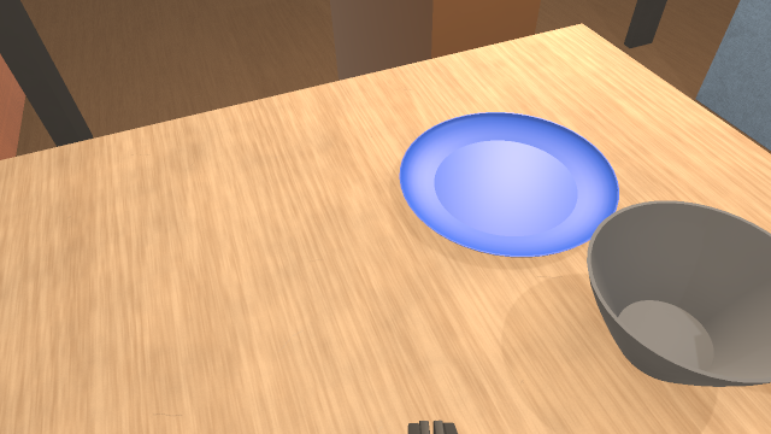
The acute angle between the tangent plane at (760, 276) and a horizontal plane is 65 degrees.
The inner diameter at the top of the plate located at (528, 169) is 173 mm.
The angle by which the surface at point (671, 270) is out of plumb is 28 degrees.
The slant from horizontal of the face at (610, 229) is 69 degrees.
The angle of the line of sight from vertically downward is 44 degrees.
